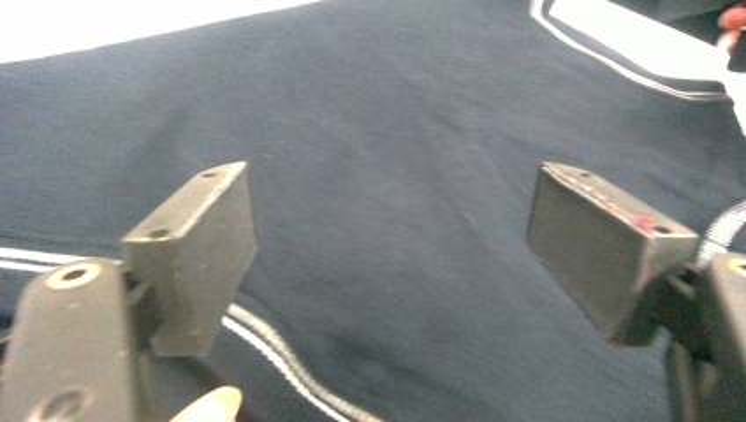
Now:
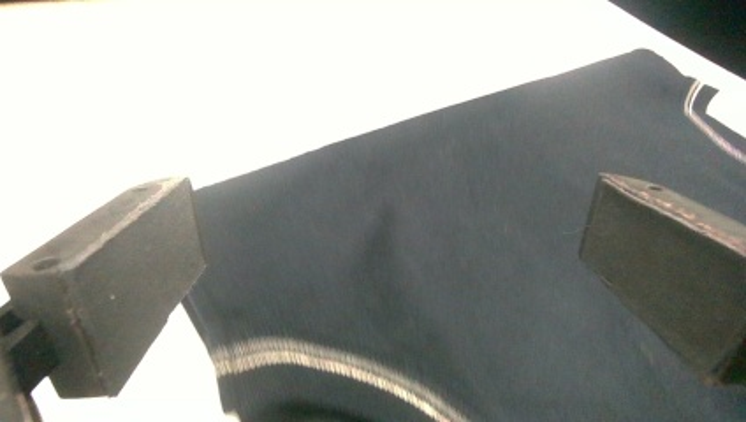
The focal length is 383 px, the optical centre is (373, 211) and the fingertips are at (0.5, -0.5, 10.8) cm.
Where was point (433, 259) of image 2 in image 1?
[231, 156]
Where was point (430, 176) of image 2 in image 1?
[239, 79]
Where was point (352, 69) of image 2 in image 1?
out of view
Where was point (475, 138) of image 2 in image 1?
[299, 41]
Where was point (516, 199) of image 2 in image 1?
[342, 95]
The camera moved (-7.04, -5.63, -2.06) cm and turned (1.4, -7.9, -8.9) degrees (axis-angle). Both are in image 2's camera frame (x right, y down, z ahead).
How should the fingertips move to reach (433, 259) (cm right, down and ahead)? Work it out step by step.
In image 1: (231, 156)
Lens distortion: small
Corrected for the turn = (231, 156) rotated by (-1.4, 7.9, 8.9) degrees = (298, 151)
Disparity in x = 298 - 433 = -135 px
Pixels from centre = 298 - 373 = -75 px
Depth = (focal length * move right - pixels from centre * move ahead) / disparity = (383 * (-7.04) - (-75) * (-2.06)) / (-135) = (-2696.32 - 154.5) / (-135) = -2850.82 / (-135) = 21.1 cm
Right of the camera = (x - centre x) * depth / focal length = (433 - 373) * 21.1 / 383 = 3.3 cm
Down from the camera = (y - centre y) * depth / focal length = (259 - 211) * 21.1 / 383 = 2.6 cm
Offset = (right, down, depth) - fingertips = (3.3, 2.6, 21.1) - (0.5, -0.5, 10.8) = (2.8, 3.1, 10.3) cm
Between the fingers? no
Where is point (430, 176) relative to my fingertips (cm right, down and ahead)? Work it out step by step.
In image 1: (239, 79)
Lens distortion: small
Corrected for the turn = (239, 79) rotated by (-1.4, 7.9, 8.9) degrees = (317, 79)
Disparity in x = 317 - 430 = -113 px
Pixels from centre = 317 - 373 = -56 px
Depth = (focal length * move right - pixels from centre * move ahead) / disparity = (383 * (-7.04) - (-56) * (-2.06)) / (-113) = (-2696.32 - 115.36) / (-113) = -2811.68 / (-113) = 24.9 cm
Right of the camera = (x - centre x) * depth / focal length = (430 - 373) * 24.9 / 383 = 3.7 cm
Down from the camera = (y - centre y) * depth / focal length = (176 - 211) * 24.9 / 383 = -2.3 cm
Offset = (right, down, depth) - fingertips = (3.7, -2.3, 24.9) - (0.5, -0.5, 10.8) = (3.2, -1.8, 14.1) cm
Between the fingers? no
